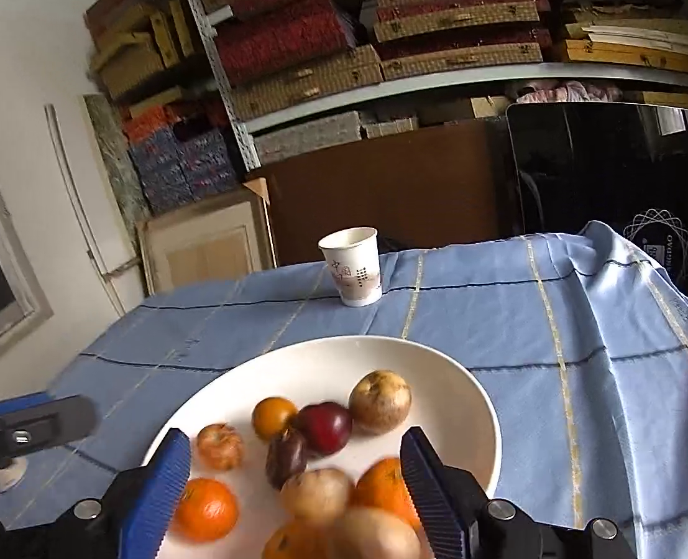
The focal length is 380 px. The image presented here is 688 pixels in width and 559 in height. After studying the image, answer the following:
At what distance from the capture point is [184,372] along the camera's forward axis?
1.384ft

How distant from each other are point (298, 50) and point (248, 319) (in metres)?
0.952

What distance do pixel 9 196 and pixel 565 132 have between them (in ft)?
6.112

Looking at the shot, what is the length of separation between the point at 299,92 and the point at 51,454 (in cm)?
122.7

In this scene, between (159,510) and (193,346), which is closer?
(159,510)

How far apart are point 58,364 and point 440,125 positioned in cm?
159.2

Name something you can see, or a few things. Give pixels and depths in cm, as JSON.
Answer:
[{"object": "white plate", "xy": [457, 372], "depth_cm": 27.1}, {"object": "paper cup", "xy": [354, 272], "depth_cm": 45.7}]

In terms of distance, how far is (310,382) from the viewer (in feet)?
1.088

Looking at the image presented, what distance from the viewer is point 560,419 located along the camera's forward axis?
239 mm

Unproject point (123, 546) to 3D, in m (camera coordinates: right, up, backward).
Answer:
(-0.041, -0.050, -0.050)

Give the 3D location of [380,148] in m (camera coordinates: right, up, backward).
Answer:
(0.125, 0.430, -1.207)

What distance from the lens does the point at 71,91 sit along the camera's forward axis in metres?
1.244

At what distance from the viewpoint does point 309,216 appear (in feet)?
4.418

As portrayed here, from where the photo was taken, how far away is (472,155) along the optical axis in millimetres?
1118

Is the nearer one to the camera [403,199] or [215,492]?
[215,492]

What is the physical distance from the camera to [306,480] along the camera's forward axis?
187 millimetres

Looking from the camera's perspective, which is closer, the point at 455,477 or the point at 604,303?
the point at 455,477

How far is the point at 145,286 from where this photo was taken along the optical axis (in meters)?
1.602
